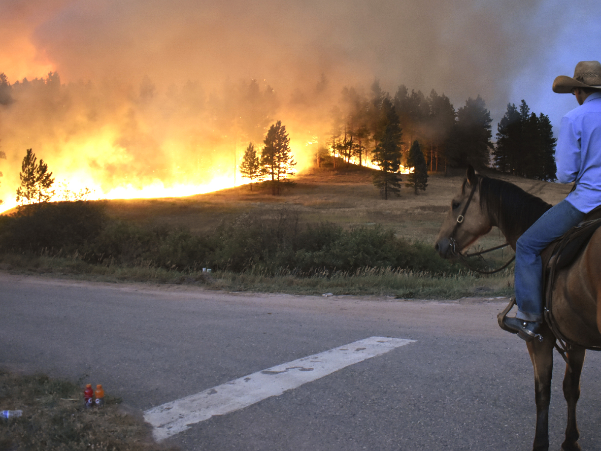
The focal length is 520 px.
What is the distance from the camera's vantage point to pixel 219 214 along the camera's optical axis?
5173cm

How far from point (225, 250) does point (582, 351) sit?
17628mm

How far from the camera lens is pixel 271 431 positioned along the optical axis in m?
4.70

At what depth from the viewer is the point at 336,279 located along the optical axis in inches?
637

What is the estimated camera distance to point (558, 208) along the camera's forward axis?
368 centimetres

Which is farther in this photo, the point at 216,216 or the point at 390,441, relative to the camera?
the point at 216,216

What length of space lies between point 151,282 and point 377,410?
13.4 meters

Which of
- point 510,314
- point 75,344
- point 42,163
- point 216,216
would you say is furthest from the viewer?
point 42,163

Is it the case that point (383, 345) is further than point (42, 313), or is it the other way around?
point (42, 313)

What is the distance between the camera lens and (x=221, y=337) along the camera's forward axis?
846 centimetres

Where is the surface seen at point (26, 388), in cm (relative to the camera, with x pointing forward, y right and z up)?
(630, -312, -186)

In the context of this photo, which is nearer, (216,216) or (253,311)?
(253,311)

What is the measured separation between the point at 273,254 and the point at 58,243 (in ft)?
38.4

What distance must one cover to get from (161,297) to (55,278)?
22.7 ft

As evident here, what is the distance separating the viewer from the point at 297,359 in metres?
6.89

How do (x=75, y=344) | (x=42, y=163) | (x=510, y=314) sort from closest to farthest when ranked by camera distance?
(x=75, y=344)
(x=510, y=314)
(x=42, y=163)

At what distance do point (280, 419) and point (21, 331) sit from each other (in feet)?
22.0

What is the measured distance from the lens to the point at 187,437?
4.73 metres

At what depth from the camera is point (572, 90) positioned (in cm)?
395

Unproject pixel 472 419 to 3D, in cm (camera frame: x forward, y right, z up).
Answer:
(459, 156, -175)

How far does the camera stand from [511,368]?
5906 mm

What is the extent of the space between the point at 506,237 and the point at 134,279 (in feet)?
49.3

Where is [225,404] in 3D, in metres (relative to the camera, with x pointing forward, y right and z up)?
(5.43, -0.75, -1.82)
